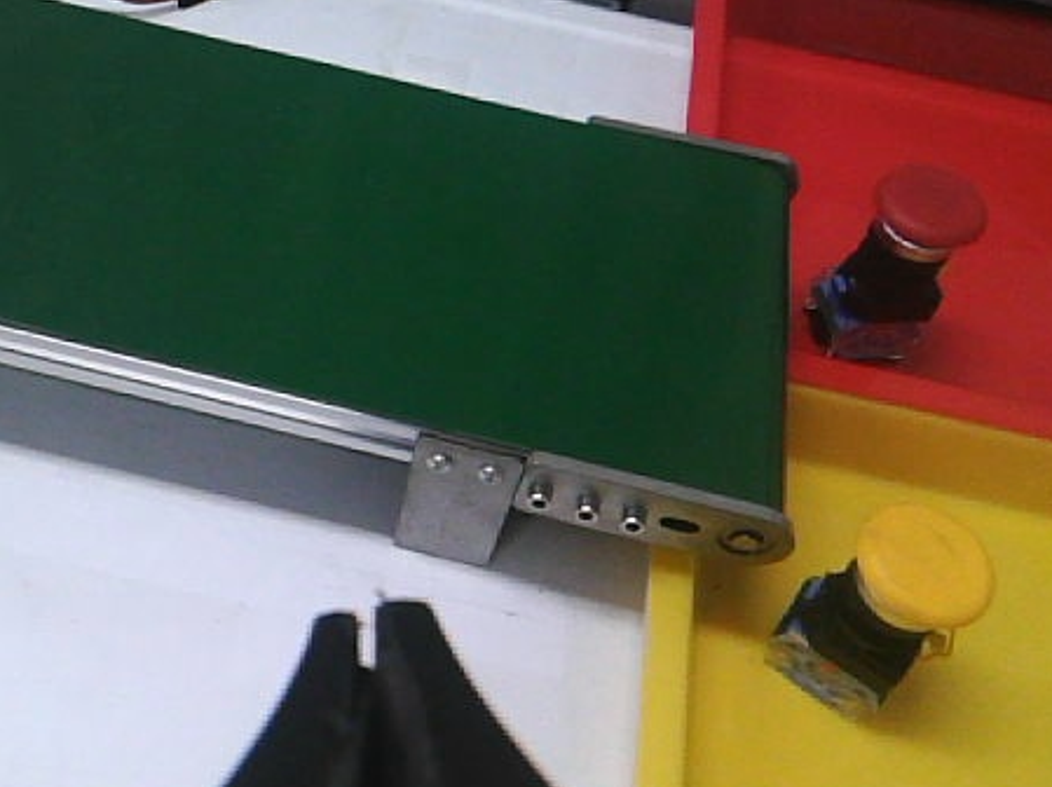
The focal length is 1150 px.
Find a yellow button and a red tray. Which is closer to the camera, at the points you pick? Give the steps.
Yellow button: at (924, 567), depth ≈ 31.8 cm
Red tray: at (851, 76), depth ≈ 56.0 cm
Comparison: 31.8 < 56.0
Closer: yellow button
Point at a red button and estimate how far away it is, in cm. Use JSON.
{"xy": [928, 204], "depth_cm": 40.0}
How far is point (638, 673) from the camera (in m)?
0.377
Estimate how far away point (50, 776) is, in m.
0.344
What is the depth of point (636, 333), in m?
0.369
